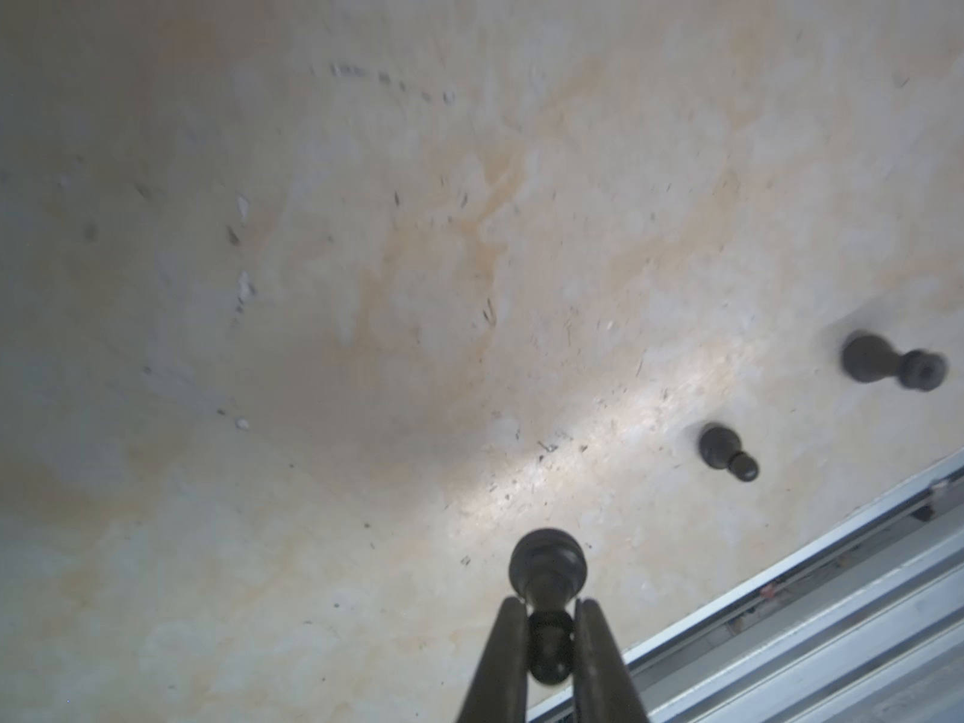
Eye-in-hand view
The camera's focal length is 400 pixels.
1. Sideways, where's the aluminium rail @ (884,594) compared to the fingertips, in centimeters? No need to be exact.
16 centimeters to the right
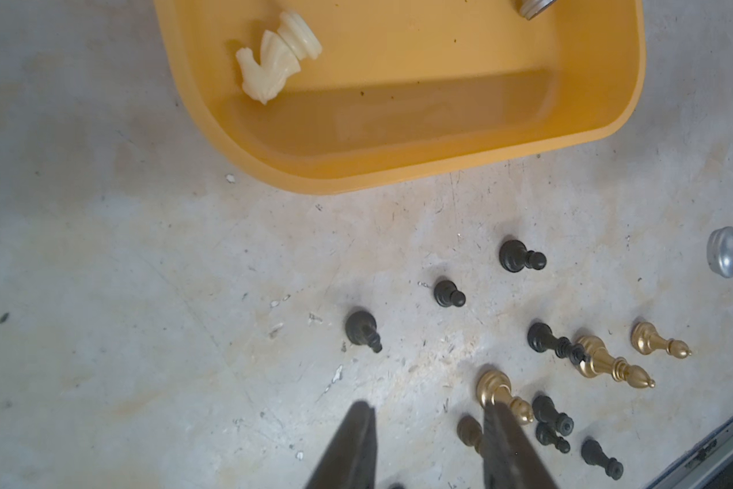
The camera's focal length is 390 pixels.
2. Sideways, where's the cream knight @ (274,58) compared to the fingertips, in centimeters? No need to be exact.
7 centimeters to the left
